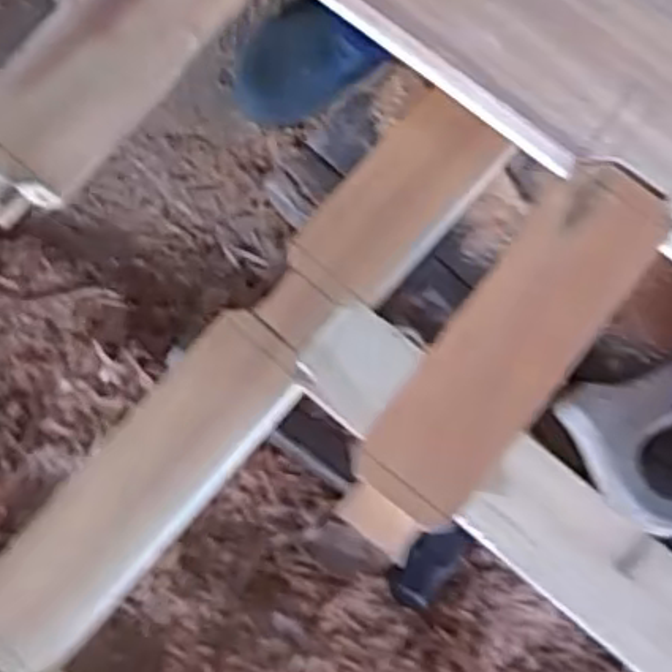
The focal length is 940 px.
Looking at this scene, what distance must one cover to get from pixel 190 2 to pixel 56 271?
0.531m

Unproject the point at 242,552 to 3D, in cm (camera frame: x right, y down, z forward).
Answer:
(-7.8, 18.2, 80.4)

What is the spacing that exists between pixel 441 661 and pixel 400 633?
4.0cm

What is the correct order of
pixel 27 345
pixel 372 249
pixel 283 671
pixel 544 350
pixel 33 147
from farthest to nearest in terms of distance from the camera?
pixel 27 345
pixel 283 671
pixel 372 249
pixel 33 147
pixel 544 350

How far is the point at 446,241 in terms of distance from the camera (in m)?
0.492

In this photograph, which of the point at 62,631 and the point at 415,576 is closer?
the point at 62,631

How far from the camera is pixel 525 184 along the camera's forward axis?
0.496 meters

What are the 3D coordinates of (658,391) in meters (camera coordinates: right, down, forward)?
(0.152, 0.026, 0.436)

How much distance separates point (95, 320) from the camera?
2.911 feet

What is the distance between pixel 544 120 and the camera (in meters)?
0.404

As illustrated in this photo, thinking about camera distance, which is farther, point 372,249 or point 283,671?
point 283,671

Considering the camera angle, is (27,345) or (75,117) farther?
(27,345)

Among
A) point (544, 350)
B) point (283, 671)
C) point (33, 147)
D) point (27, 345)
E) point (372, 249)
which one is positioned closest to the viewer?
point (544, 350)

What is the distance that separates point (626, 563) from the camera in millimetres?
430

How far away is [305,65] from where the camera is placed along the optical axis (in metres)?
0.926

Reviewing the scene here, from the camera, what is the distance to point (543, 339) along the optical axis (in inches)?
15.00

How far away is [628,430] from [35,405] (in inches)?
23.31

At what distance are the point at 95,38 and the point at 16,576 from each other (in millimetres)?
251

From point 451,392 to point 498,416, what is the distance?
0.022m

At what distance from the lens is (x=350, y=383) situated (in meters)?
0.458

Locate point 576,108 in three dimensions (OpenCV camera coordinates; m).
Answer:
(0.106, -0.100, 0.403)

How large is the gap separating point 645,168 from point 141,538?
0.946 feet

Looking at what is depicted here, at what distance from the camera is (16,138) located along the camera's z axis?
0.420 m
